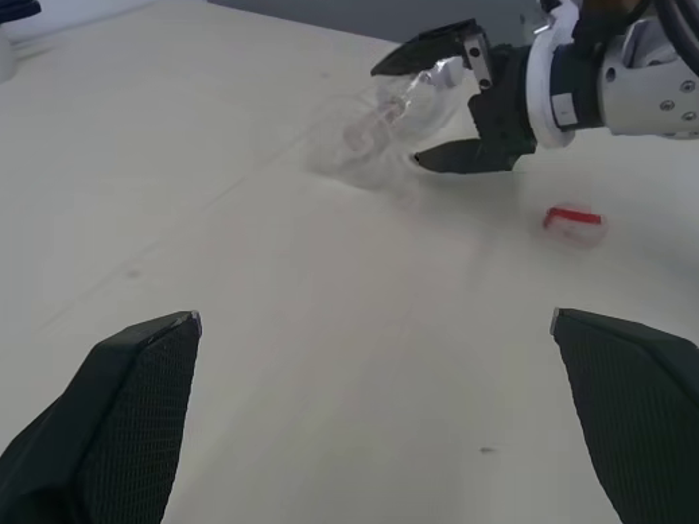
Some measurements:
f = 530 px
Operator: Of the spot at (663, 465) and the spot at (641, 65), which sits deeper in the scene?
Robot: The spot at (641, 65)
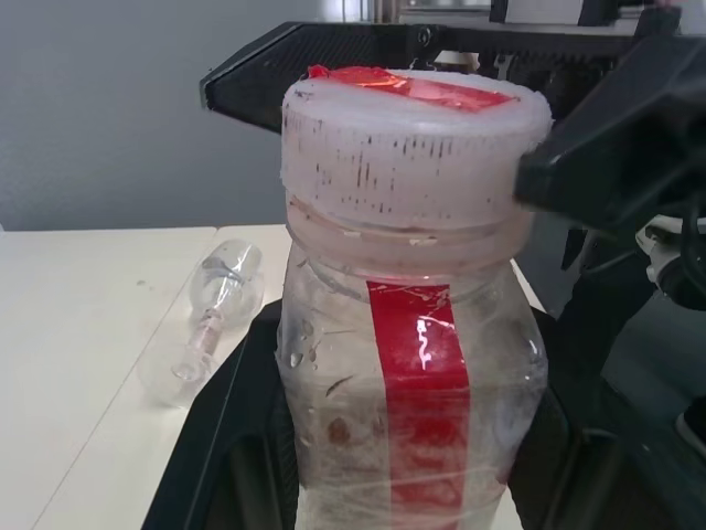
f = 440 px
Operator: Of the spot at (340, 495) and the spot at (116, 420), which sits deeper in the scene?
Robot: The spot at (116, 420)
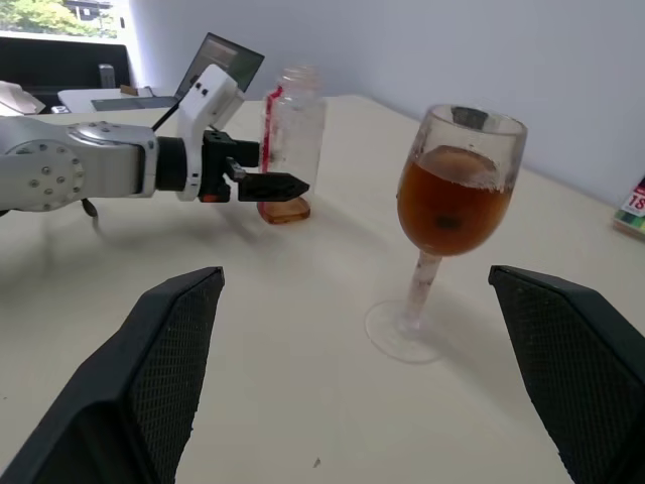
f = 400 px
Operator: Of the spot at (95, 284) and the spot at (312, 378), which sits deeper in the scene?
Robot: The spot at (95, 284)
